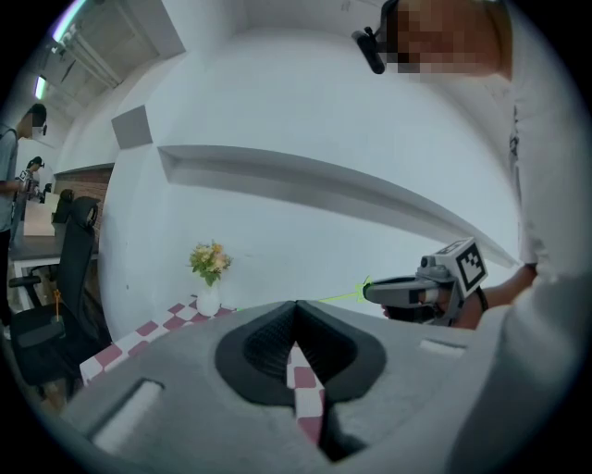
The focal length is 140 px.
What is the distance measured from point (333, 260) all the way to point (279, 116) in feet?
2.31

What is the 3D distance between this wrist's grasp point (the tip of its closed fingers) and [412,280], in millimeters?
211

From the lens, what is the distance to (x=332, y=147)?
1.626 feet

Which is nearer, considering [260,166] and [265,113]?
[265,113]

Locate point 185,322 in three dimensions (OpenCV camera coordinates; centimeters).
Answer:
(-43.8, 34.5, 41.2)

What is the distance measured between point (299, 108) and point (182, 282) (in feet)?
3.45

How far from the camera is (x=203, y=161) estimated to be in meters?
0.64

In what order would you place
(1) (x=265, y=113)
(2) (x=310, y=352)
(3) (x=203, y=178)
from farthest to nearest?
(3) (x=203, y=178), (1) (x=265, y=113), (2) (x=310, y=352)

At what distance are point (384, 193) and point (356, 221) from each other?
0.21 m

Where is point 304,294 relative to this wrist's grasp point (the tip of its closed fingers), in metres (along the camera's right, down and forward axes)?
(0.034, 0.239, 0.544)

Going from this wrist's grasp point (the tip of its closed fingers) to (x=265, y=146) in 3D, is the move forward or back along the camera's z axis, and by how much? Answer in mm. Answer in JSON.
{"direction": "forward", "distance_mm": 379}

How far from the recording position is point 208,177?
638 millimetres

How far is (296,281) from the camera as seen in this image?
654 millimetres

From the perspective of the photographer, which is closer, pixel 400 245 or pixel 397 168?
pixel 397 168

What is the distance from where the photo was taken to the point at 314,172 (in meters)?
0.61

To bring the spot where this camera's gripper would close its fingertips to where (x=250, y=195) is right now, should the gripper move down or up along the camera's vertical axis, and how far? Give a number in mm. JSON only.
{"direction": "up", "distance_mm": 246}

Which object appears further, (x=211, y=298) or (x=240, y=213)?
(x=240, y=213)

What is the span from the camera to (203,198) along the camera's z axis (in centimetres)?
63.6

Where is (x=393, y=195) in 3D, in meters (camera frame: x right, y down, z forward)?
(0.503, -0.205, 0.624)

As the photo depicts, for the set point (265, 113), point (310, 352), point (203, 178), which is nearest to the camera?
point (310, 352)

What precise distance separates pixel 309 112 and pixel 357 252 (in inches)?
27.35

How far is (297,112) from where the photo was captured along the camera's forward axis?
1.618 feet

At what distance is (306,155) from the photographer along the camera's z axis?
494 mm

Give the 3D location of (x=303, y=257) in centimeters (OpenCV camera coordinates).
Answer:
(3.6, 10.7, 65.6)

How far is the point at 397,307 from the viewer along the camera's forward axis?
0.18 metres

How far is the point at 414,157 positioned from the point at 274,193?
0.72 m

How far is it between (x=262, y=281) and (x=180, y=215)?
0.57 metres
